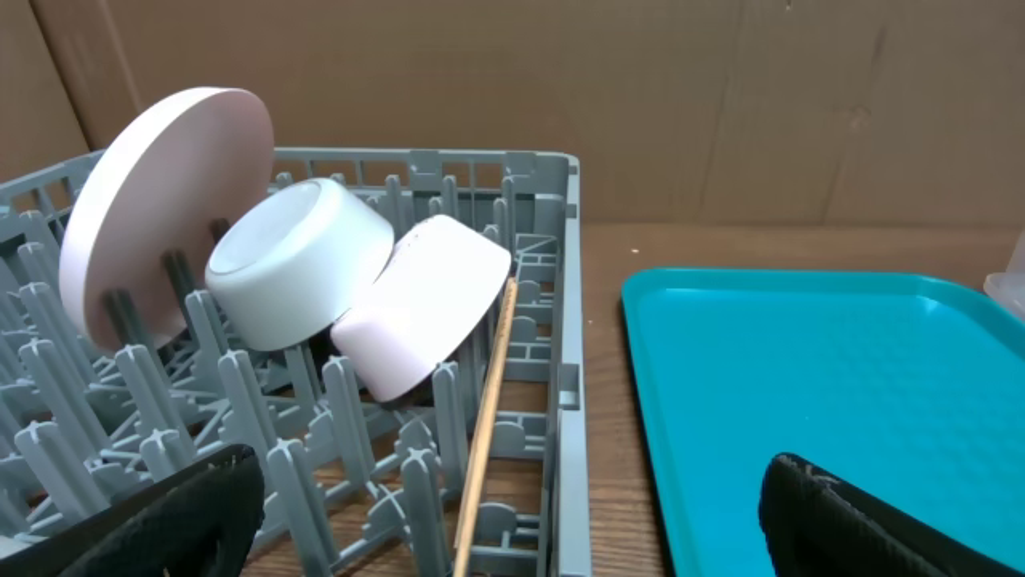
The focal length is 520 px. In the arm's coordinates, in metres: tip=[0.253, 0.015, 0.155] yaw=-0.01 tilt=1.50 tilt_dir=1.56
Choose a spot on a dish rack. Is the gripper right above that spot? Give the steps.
Dish rack: pixel (112, 419)
Going straight down, the gripper lands: below the image
Gap right in the image ≈ -0.245 m
Gap up in the image ≈ 0.169 m
Image right, in the arm's axes = (cos(yaw), sin(yaw)) = (cos(-0.01), sin(-0.01)) = (1.000, -0.010)
Image up, in the arm's axes = (-sin(yaw), cos(yaw)) = (0.010, 1.000)
Move = gap right × image right + gap up × image up = -0.245 × (1.000, -0.010) + 0.169 × (0.010, 1.000) = (-0.243, 0.171) m
New position = tip + move = (0.253, 0.015) + (-0.243, 0.171) = (0.010, 0.186) m
Distance to move = √((-0.243)² + 0.171²) = 0.297 m
Lined up (within 0.02 m)? 0.297 ≥ 0.02, so no
